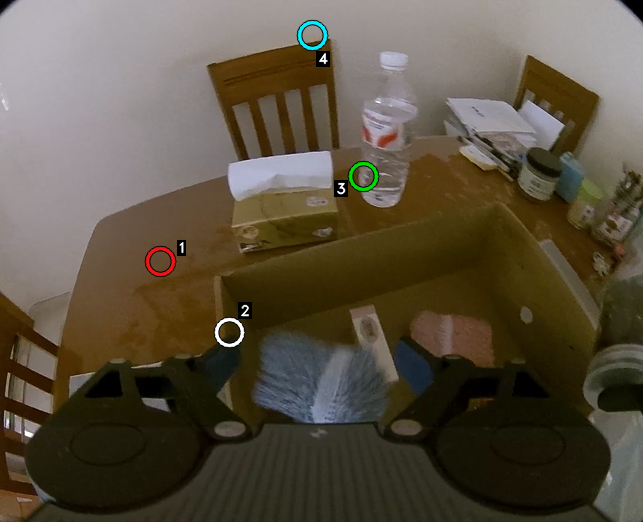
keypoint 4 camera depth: 73 cm
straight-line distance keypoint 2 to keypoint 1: 26 cm
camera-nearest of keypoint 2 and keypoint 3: keypoint 2
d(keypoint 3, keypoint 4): 69 cm
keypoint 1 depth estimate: 40 cm
